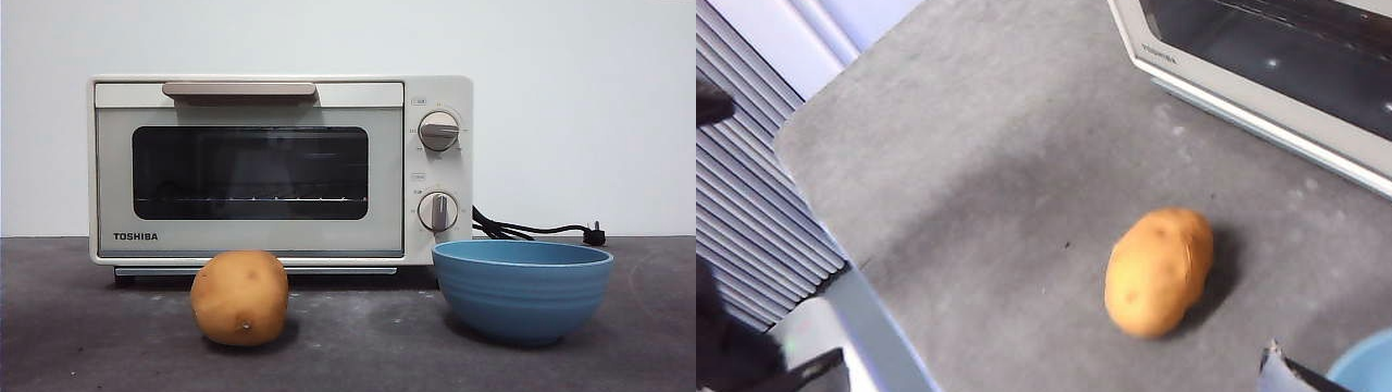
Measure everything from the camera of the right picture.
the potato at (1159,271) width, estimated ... 6.6 centimetres.
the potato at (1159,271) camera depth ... 37.9 centimetres.
